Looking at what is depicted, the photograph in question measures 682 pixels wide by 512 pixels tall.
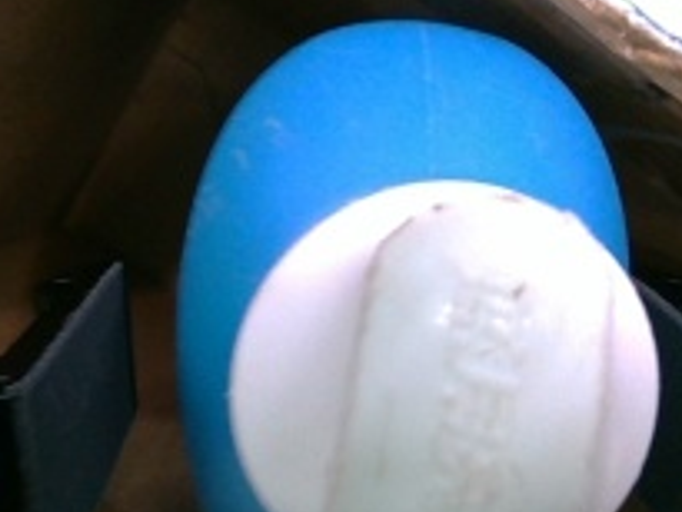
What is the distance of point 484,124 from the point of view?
0.090 m

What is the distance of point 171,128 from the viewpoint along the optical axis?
236mm

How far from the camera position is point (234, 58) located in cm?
23.2

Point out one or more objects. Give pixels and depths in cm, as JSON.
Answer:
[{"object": "bottle", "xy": [390, 108], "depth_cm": 9.1}]

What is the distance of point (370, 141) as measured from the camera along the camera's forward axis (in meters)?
0.086

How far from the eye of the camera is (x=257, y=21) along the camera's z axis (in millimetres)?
224
